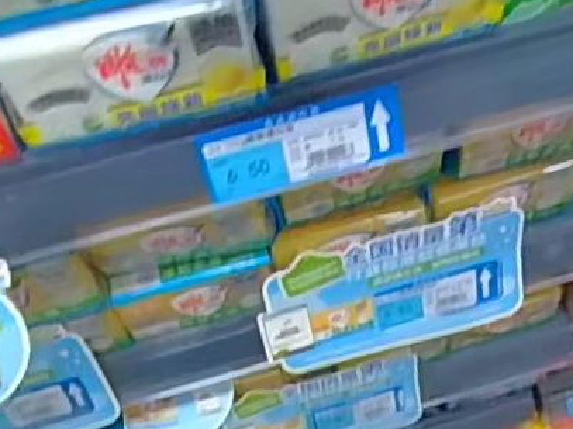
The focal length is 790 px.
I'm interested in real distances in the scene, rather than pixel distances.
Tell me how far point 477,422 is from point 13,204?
0.74 m

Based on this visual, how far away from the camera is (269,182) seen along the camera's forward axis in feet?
1.29

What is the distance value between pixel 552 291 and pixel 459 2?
1.423 feet

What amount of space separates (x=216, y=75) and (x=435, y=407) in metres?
0.69

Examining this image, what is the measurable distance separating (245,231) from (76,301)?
114 mm

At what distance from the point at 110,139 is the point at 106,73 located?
38 millimetres

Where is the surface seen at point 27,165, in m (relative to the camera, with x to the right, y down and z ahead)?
(-0.123, -0.023, 0.377)

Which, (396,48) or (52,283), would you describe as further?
(52,283)

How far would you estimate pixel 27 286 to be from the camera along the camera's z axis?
18.29 inches

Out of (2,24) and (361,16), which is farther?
(361,16)

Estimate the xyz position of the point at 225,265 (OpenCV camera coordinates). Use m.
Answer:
(-0.040, 0.033, 0.521)

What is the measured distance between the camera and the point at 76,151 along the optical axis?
0.38 metres

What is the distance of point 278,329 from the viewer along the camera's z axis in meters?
0.57

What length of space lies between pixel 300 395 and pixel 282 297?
210 millimetres

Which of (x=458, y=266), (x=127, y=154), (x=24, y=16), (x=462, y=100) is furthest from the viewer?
(x=458, y=266)

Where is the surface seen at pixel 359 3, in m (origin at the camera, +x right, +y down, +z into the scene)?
(0.032, -0.092, 0.345)

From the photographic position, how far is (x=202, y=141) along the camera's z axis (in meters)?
0.38

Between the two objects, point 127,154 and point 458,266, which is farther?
point 458,266

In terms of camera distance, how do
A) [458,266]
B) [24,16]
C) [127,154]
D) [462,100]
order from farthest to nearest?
[458,266], [462,100], [127,154], [24,16]

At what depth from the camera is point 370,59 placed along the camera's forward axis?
0.37 m

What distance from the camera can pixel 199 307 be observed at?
54.0cm

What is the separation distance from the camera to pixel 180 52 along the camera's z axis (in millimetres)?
336

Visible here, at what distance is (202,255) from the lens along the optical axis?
51.8 centimetres
